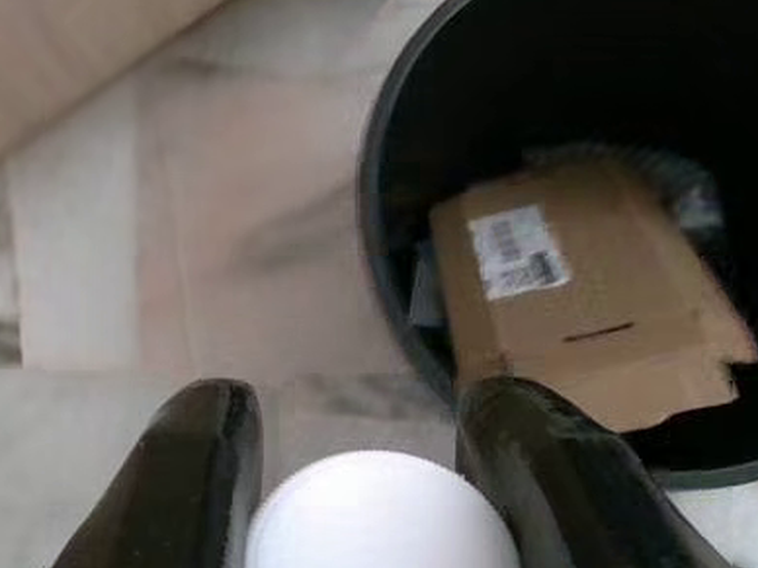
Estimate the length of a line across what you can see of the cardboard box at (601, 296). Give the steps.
Physical size: about 15.8 cm
Opposite edges: (451, 326), (713, 275)
Size in the image = sqrt((713 - 451)^2 + (326 - 275)^2) = 267 px
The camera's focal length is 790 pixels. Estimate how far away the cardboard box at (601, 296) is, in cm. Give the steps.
Distance from the camera = focal length * physical size / size in the image = 790 * 15.8 / 267 = 46.7 cm
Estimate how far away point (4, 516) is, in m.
0.708
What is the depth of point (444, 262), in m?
0.564
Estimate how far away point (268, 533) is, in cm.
7.7
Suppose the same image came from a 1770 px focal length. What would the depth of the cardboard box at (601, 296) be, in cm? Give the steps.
Distance from the camera = focal length * physical size / size in the image = 1770 * 15.8 / 267 = 104.7 cm
